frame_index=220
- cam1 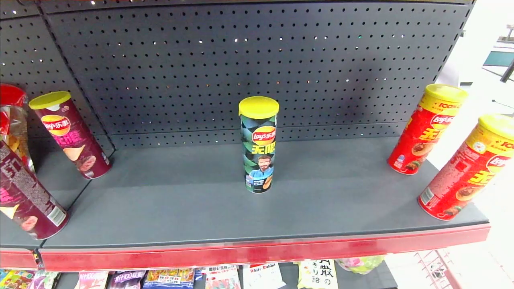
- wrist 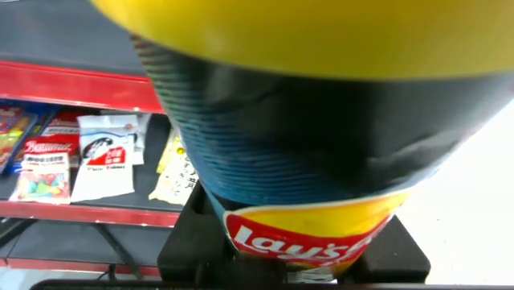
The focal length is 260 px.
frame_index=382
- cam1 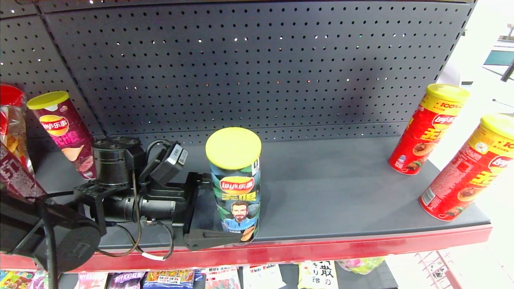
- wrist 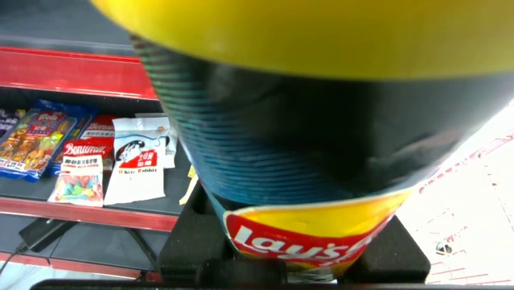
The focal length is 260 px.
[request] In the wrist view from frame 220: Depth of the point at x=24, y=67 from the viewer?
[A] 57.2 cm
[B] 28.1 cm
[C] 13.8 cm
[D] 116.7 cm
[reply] [B]
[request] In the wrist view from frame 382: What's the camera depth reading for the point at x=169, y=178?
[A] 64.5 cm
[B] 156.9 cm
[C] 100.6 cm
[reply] [A]
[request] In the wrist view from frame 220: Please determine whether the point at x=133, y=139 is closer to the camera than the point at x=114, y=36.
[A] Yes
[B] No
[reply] [B]
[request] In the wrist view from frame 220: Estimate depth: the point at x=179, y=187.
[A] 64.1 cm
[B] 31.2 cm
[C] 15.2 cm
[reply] [A]
